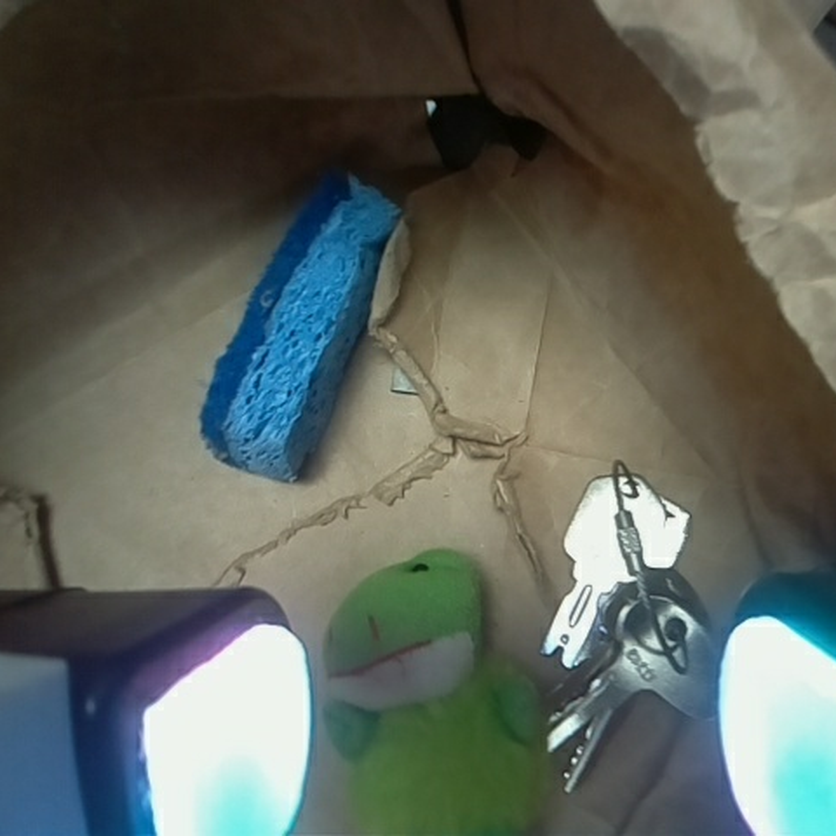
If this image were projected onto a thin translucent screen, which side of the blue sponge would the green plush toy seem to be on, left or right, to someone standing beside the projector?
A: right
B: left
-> A
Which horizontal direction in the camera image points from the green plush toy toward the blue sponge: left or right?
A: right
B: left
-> B
